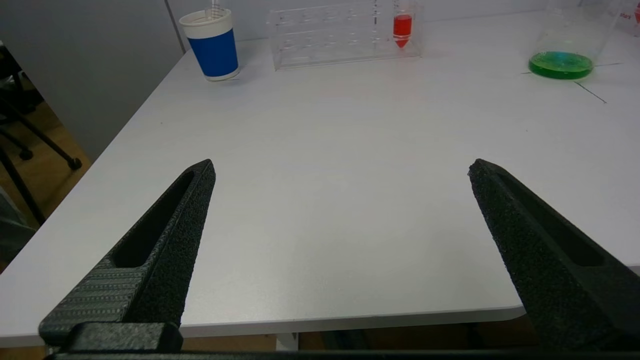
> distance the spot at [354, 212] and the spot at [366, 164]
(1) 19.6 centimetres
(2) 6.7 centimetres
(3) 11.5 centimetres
2
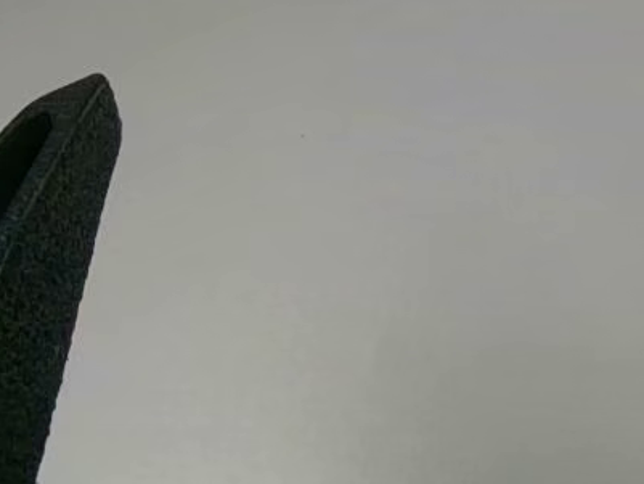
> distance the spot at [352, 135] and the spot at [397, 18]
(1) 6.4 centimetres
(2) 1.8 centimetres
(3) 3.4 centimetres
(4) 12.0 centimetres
1
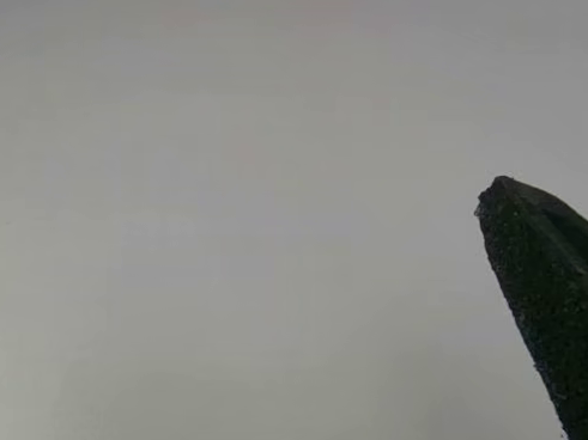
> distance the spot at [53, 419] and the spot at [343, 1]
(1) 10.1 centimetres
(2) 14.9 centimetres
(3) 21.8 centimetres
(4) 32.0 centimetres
4
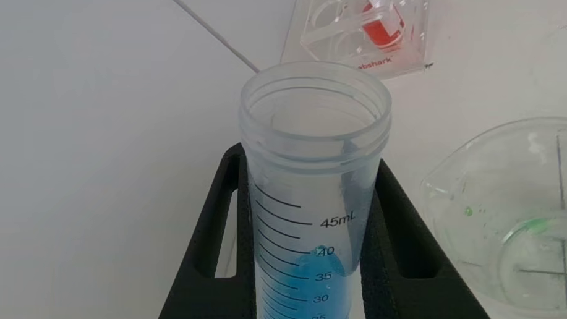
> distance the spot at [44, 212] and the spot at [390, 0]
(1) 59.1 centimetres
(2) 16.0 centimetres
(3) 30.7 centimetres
3
